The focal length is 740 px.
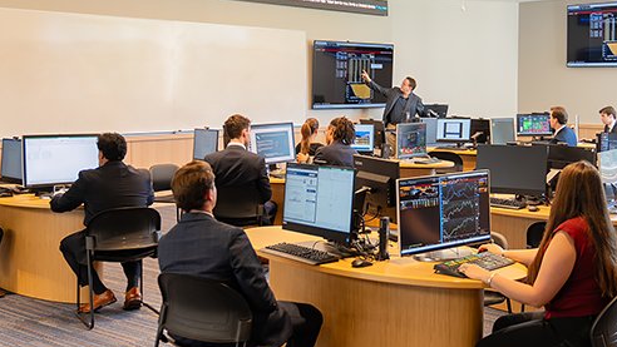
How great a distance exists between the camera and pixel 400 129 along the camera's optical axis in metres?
8.86

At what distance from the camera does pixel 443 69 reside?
44.5 ft

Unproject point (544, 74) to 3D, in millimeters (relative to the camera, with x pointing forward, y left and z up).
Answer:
(13750, -4470, 1875)

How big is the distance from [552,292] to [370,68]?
9.84 m

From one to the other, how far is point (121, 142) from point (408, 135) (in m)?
4.43

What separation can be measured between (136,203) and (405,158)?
4343mm

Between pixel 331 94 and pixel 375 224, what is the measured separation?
7.54 meters

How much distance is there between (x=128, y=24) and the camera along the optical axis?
9570 mm

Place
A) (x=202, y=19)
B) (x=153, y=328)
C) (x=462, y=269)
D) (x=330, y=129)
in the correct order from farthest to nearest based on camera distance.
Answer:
1. (x=202, y=19)
2. (x=330, y=129)
3. (x=153, y=328)
4. (x=462, y=269)

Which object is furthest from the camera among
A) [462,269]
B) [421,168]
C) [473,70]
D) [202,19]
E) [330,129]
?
[473,70]

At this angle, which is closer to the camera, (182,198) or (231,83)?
(182,198)

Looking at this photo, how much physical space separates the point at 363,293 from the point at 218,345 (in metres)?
0.75

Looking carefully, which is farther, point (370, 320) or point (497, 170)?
point (497, 170)

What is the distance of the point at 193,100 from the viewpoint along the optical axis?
10287 mm

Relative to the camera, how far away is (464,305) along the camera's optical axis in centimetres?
339

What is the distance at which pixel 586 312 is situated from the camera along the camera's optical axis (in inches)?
118

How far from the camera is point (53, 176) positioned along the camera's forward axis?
608 centimetres

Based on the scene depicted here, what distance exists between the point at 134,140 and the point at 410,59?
5.61 m

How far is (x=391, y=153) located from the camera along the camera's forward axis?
9.45m

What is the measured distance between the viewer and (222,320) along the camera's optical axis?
3.20 meters

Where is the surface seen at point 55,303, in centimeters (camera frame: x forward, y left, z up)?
(578, 191, -99)

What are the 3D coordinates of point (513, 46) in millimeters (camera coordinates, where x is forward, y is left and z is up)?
(14077, -3958, 2446)
